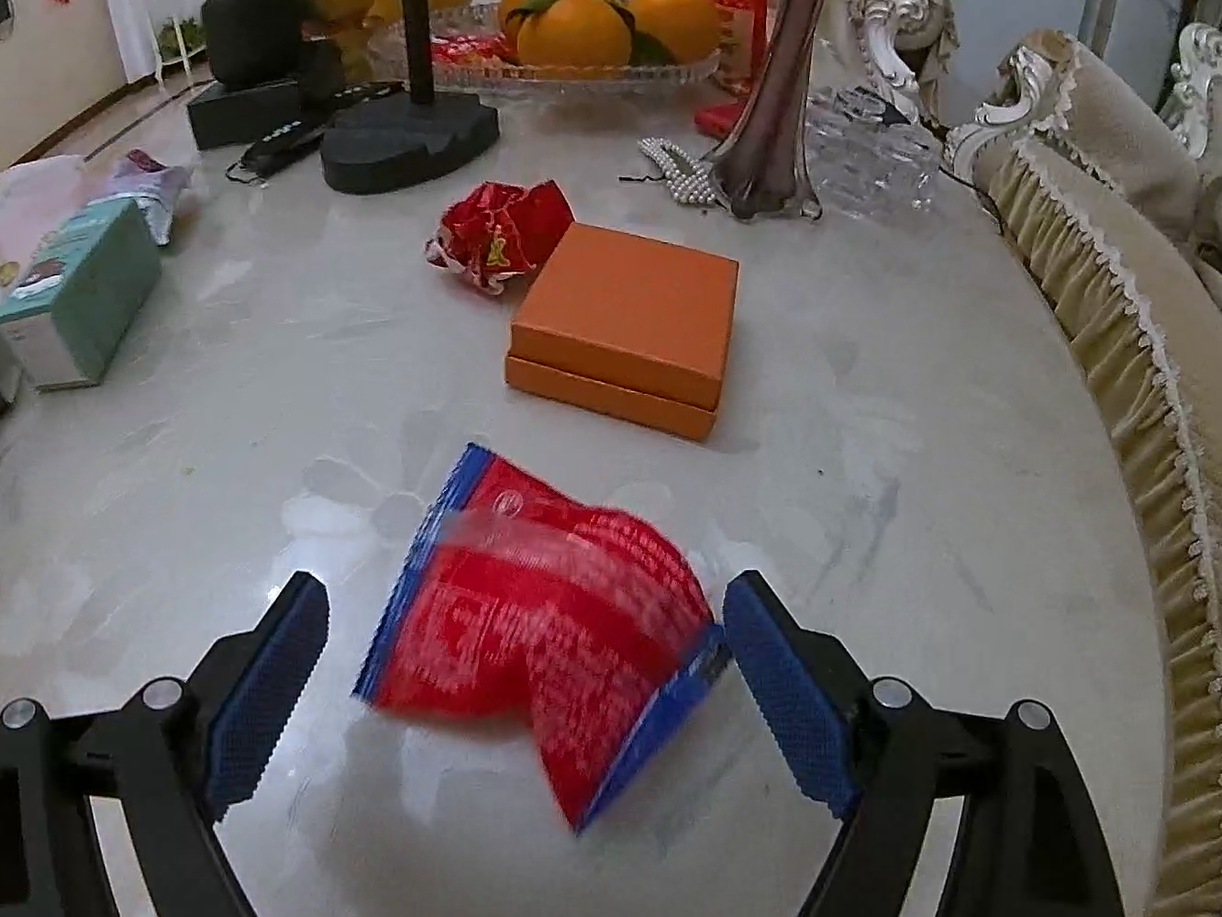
the orange box breadth: 7 cm
distant one of the crumpled red wrapper, the vase: the vase
the orange box vs the fruit tray farther: the fruit tray
